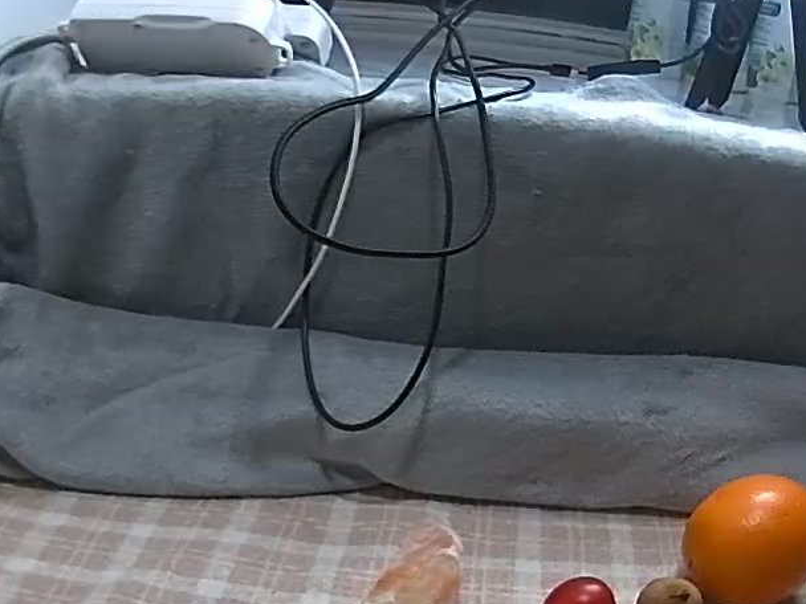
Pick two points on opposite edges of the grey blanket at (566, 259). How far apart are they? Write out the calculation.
Actual size: about 21.6 cm
Edges: (549, 502), (578, 96)
Size in pixels = sqrt((578 - 549)^2 + (502 - 96)^2) = 407 px
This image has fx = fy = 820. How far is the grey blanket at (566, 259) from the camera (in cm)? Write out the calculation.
Distance from the camera = focal length * actual size / size in pixels = 820 * 21.6 / 407 = 43.5 cm
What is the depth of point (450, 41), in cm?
42.7
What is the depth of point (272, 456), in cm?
41.8
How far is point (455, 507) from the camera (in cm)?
42.9
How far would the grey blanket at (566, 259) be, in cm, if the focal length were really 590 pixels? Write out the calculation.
Distance from the camera = focal length * actual size / size in pixels = 590 * 21.6 / 407 = 31.3 cm
